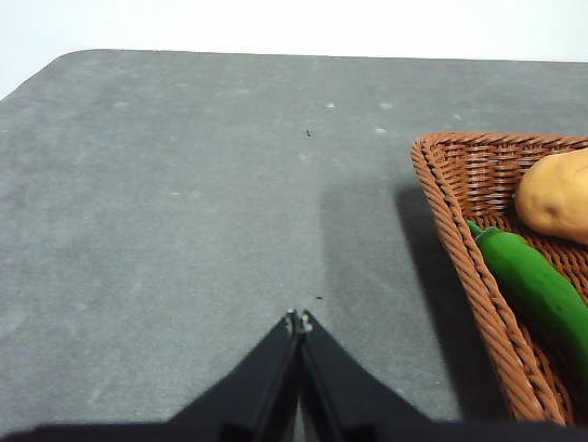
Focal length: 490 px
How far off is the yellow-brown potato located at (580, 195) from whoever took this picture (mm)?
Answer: 304 mm.
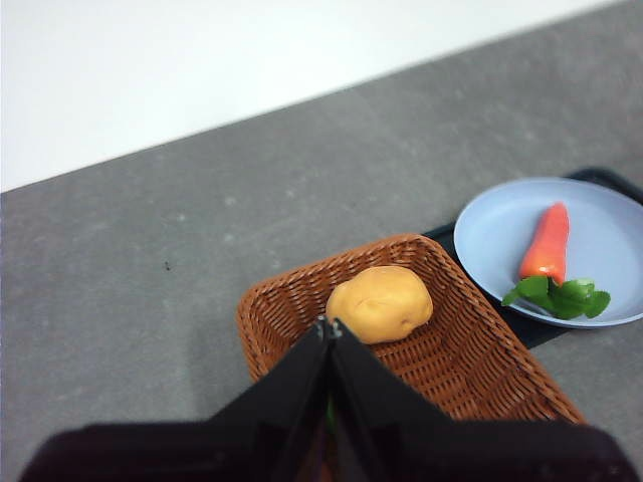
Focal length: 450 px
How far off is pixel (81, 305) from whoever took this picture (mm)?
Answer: 508 mm.
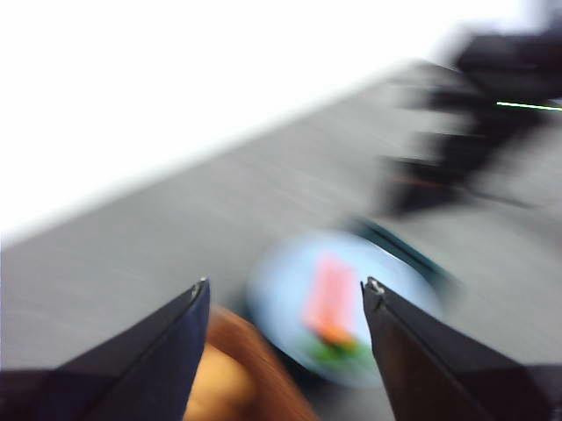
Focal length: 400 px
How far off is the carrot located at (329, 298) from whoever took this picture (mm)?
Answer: 509 mm.
